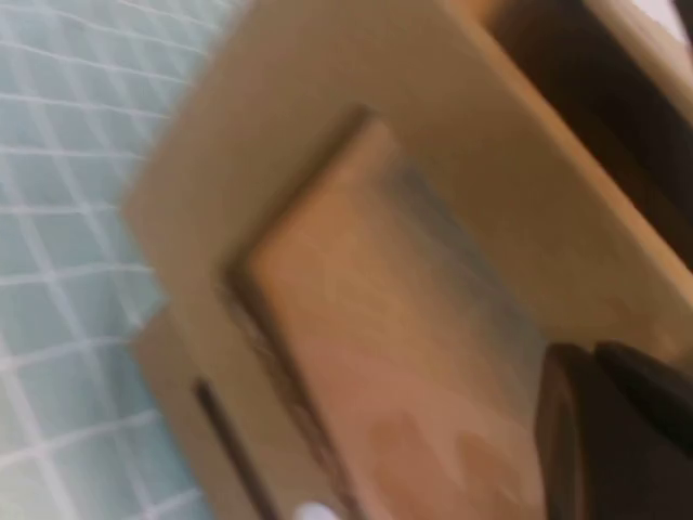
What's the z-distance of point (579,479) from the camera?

Approximately 7.0 centimeters

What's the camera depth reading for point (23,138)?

Approximately 41.4 centimeters

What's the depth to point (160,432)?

Approximately 35.9 centimeters

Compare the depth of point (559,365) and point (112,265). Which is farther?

Point (112,265)

